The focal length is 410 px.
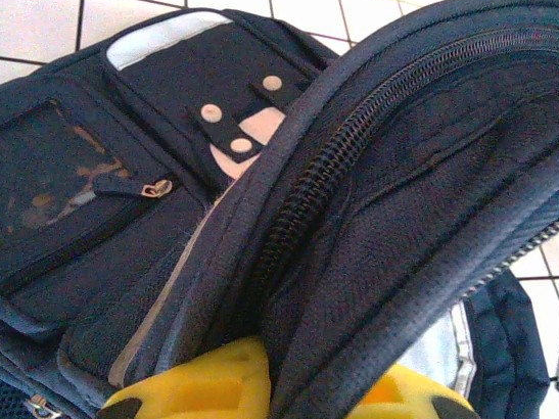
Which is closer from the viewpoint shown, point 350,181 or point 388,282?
point 388,282

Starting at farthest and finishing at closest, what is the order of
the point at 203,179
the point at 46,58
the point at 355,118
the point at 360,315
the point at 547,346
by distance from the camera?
the point at 547,346 → the point at 46,58 → the point at 203,179 → the point at 355,118 → the point at 360,315

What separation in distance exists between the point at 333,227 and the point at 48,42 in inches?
14.71

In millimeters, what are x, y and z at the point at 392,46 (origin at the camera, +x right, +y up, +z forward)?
(24, 34, 85)

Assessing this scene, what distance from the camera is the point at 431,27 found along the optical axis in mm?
86

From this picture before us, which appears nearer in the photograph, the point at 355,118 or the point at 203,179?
the point at 355,118

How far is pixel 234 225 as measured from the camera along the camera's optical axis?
0.080 metres

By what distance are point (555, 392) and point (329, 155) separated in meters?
0.449

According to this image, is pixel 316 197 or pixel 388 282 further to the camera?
pixel 316 197

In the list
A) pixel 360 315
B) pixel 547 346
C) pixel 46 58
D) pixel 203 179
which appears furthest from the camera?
pixel 547 346

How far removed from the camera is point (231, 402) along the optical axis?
6.8 centimetres

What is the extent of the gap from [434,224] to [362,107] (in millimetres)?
30

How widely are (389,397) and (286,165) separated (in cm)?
4.6

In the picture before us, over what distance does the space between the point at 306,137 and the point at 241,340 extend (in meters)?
0.045

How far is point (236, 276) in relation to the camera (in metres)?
0.082

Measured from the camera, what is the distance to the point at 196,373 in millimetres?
71

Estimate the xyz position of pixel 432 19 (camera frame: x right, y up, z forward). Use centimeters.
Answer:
(3.3, 4.0, 8.6)

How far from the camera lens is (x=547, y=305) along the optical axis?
17.35 inches

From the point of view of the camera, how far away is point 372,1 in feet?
1.795

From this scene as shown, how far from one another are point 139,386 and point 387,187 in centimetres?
5.6

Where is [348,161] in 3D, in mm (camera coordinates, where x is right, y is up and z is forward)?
(14, 10, 84)

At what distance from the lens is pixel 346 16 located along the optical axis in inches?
20.26

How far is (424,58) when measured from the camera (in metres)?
0.085
